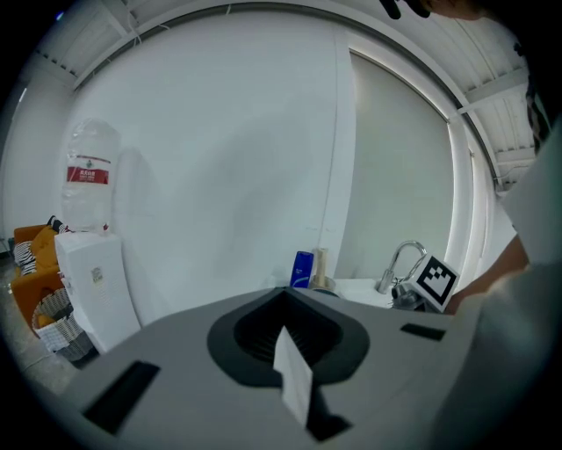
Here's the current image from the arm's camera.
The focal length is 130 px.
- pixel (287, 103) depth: 41.1 cm
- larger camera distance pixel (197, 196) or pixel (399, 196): Pixel (399, 196)
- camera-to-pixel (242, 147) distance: 41.9 cm
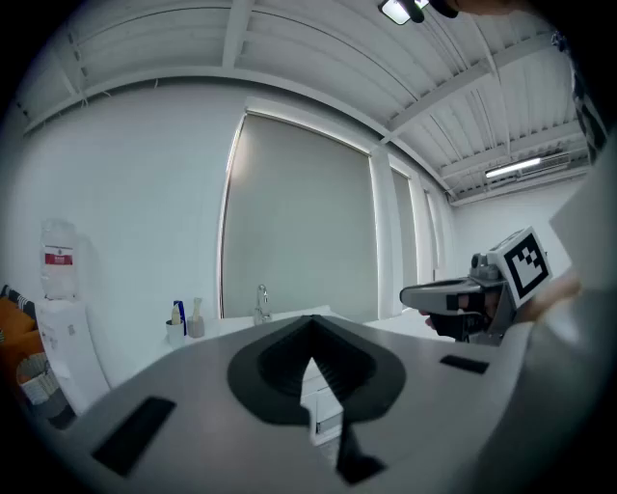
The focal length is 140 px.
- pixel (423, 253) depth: 178.4 cm
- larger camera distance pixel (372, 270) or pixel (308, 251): Pixel (372, 270)
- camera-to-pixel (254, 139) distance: 101.3 cm
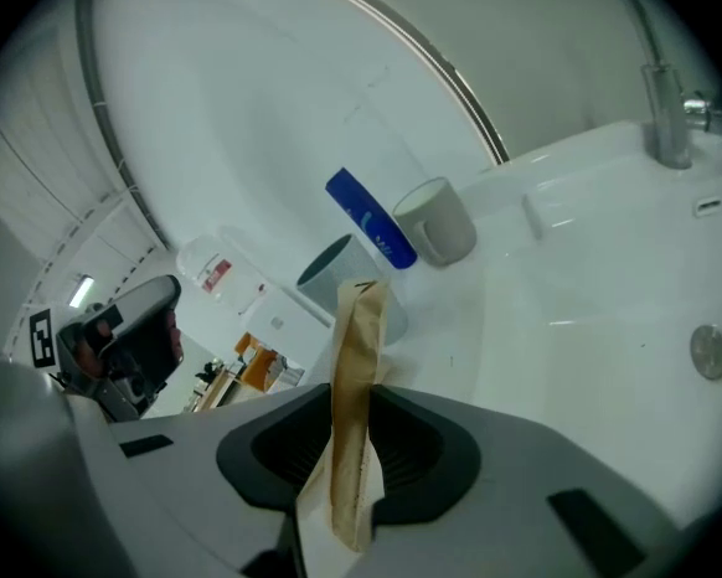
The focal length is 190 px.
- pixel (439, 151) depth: 22.9 cm
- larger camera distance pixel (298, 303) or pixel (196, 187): Pixel (298, 303)
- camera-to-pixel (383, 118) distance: 22.2 cm
